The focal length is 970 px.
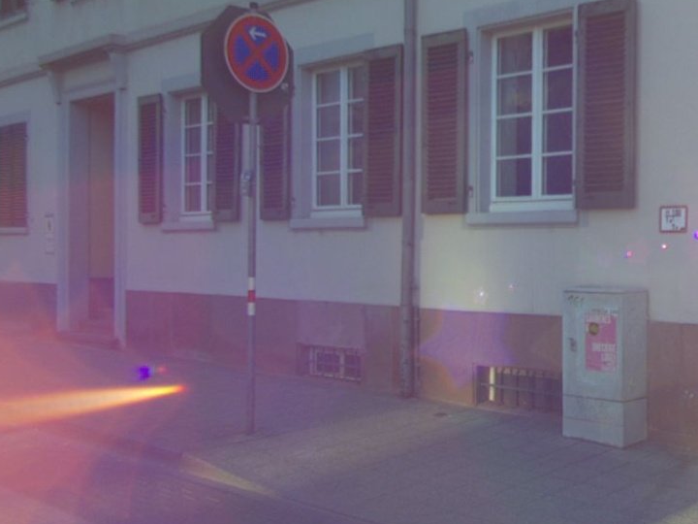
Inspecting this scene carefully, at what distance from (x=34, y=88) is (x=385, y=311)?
8.96m

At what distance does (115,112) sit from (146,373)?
5.56 m

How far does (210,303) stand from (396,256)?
3.40m

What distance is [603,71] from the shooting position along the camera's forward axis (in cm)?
737

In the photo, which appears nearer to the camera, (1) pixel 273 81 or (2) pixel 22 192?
(1) pixel 273 81

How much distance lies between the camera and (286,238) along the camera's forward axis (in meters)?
10.9

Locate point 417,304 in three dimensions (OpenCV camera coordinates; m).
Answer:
(0.66, 0.39, 9.23)

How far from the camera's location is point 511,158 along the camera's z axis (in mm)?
9022

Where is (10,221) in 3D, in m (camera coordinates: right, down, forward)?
(-5.36, -0.63, 17.06)

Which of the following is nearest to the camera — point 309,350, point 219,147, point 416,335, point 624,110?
point 624,110

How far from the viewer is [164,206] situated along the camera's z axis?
1306cm

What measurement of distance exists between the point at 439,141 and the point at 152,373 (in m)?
4.77

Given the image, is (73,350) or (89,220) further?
(89,220)

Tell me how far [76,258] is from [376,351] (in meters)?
7.22

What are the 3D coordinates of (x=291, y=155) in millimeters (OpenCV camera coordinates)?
(-593, -1118, 10847)

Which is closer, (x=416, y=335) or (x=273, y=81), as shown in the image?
(x=273, y=81)

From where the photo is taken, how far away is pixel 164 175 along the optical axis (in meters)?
13.0

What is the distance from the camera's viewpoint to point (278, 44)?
8.03m

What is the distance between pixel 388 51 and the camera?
9.47 metres

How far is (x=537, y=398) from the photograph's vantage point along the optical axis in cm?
831

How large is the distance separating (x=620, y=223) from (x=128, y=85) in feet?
27.6

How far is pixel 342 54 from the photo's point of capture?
1016 centimetres

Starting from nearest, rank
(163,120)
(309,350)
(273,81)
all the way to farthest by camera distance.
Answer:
(273,81) → (309,350) → (163,120)
